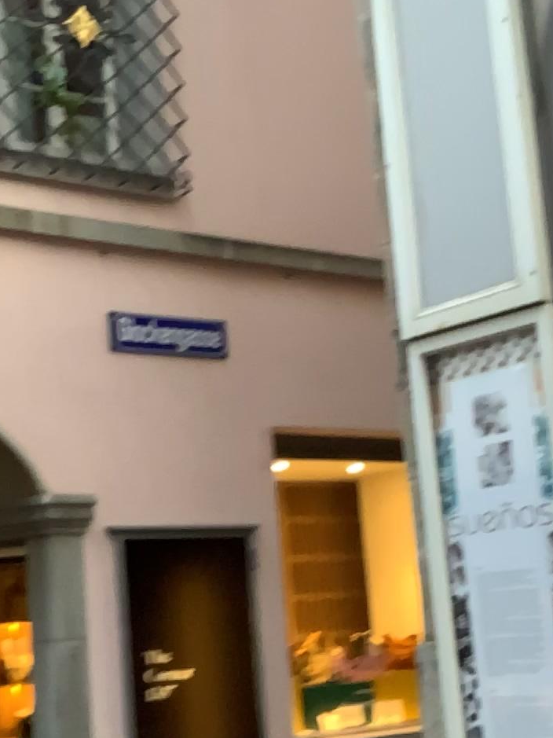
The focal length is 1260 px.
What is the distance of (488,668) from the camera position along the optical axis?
3642 millimetres

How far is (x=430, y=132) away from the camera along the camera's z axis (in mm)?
3935

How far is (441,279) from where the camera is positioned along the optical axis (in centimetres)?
387

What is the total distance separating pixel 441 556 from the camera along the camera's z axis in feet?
12.4

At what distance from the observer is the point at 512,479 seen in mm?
3648
